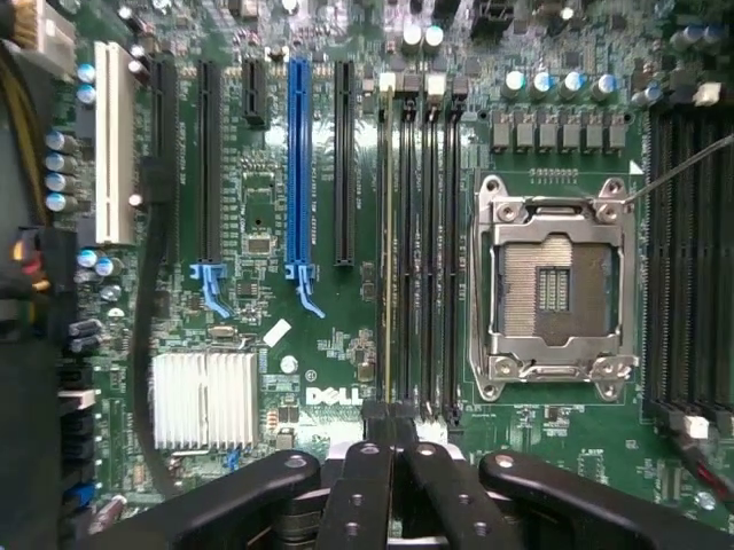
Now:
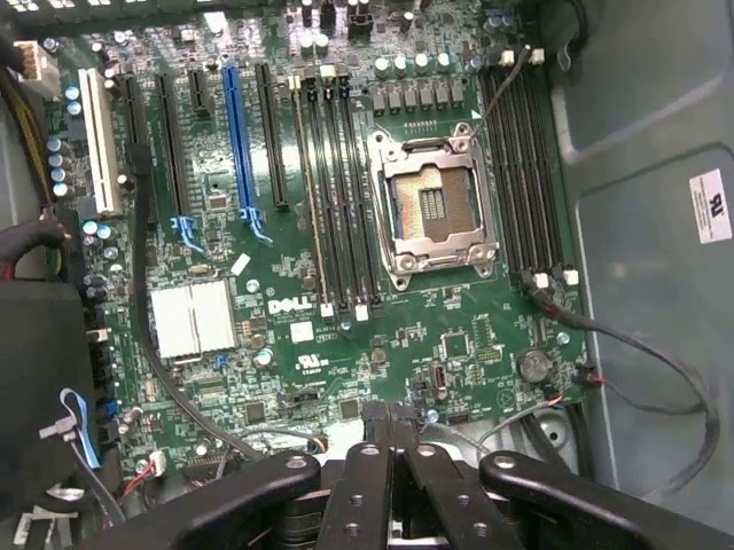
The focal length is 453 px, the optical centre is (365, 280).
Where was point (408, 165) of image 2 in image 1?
[529, 231]
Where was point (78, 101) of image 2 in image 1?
[92, 85]
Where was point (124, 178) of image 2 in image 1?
[137, 199]
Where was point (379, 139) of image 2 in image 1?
[491, 186]
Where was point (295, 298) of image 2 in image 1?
[342, 389]
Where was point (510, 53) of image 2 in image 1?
[715, 87]
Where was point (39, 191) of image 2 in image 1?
[29, 200]
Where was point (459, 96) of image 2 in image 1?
[619, 141]
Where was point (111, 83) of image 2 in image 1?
[138, 65]
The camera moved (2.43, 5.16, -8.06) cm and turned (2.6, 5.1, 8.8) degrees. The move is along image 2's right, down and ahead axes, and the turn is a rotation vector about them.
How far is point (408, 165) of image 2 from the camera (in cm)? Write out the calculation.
In image 1: (529, 231)
Lens distortion: small
Corrected for the turn = (529, 231) rotated by (-2.6, -5.1, -8.8) degrees = (477, 232)
Parallax in x = 477 - 408 = 69 px
Pixels from centre = 477 - 365 = 112 px
Depth = (focal length * move right - pixels from centre * move ahead) / parallax = (453 * 2.43 - 112 * (-8.06)) / 69 = (1100.79 - (-902.72)) / 69 = 2003.51 / 69 = 29.0 cm
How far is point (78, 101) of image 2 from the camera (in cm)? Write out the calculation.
In image 1: (92, 85)
Lens distortion: small
Corrected for the turn = (92, 85) rotated by (-2.6, -5.1, -8.8) degrees = (12, 146)
Parallax in x = 12 - 78 = -66 px
Pixels from centre = 12 - 365 = -353 px
Depth = (focal length * move right - pixels from centre * move ahead) / parallax = (453 * 2.43 - (-353) * (-8.06)) / (-66) = (1100.79 - 2845.18) / (-66) = -1744.39 / (-66) = 26.4 cm
